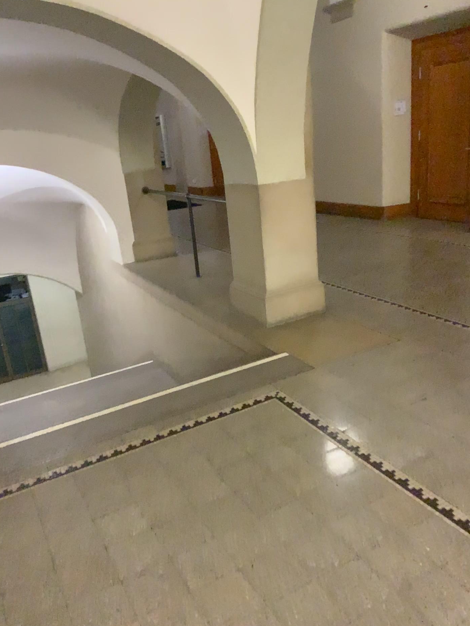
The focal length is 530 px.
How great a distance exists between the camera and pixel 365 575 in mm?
1928

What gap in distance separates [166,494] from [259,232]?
2.33 metres

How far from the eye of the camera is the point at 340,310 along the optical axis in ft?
14.9

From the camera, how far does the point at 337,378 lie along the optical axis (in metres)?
3.40

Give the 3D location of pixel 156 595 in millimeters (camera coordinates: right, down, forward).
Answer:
(-281, 1009, 1921)

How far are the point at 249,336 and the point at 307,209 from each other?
113 centimetres

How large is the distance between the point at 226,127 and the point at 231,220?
811 millimetres

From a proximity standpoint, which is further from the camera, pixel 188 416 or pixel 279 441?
pixel 188 416

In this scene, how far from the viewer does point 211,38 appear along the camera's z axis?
11.5 feet

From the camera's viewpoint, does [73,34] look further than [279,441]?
Yes

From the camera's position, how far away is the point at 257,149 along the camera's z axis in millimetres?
3993

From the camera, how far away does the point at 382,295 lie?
4.80 metres

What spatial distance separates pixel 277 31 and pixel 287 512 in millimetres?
3102

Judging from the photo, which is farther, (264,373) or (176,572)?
(264,373)

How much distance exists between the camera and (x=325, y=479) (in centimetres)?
245

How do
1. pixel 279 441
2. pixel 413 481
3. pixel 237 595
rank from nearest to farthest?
pixel 237 595 < pixel 413 481 < pixel 279 441

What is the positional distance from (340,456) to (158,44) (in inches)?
109

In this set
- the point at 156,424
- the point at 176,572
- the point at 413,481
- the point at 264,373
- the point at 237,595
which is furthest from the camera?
the point at 264,373

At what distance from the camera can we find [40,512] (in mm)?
2437

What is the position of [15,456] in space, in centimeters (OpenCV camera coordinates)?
(-117, 76, 284)

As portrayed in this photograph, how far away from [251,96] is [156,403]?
2.26m

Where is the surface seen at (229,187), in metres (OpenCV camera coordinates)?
(-0.05, -1.03, 4.39)

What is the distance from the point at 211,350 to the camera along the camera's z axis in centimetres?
485
